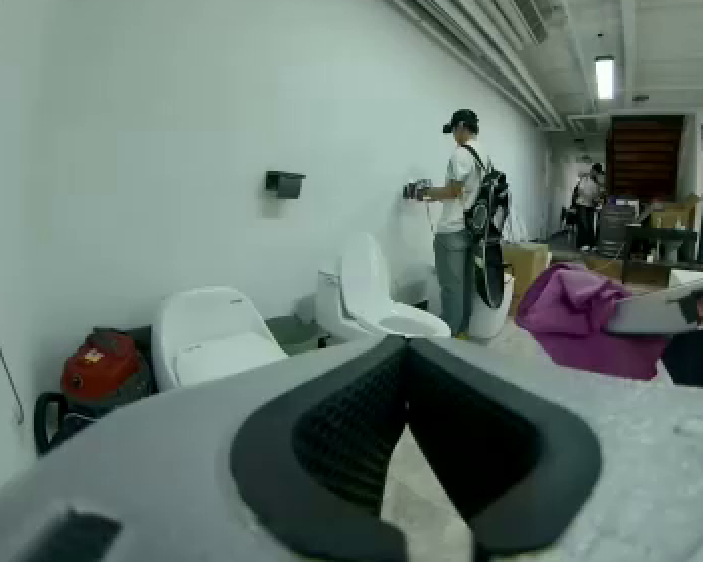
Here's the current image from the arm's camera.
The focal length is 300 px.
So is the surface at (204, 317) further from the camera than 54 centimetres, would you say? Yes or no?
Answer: yes
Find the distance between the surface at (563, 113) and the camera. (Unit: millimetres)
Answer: 3723
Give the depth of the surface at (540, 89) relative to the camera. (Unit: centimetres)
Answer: 286.2
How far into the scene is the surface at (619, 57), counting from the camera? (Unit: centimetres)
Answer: 195.0
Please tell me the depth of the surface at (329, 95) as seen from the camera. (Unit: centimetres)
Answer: 158.4
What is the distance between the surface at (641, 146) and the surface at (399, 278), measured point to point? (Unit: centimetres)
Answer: 508.8
